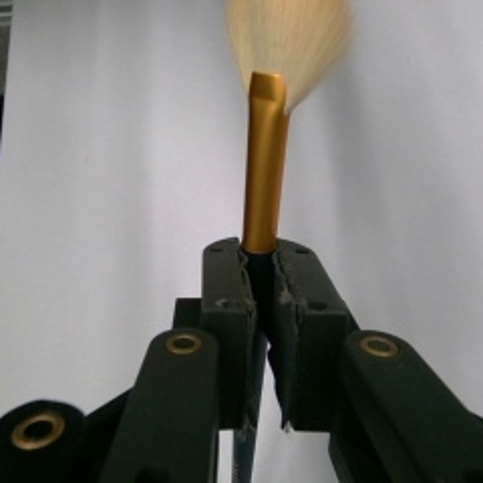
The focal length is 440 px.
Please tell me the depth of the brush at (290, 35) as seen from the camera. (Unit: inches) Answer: ~3.3 in
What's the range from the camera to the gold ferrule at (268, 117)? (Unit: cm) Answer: ~8.3 cm
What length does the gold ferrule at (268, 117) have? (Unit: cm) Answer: ~3.4 cm
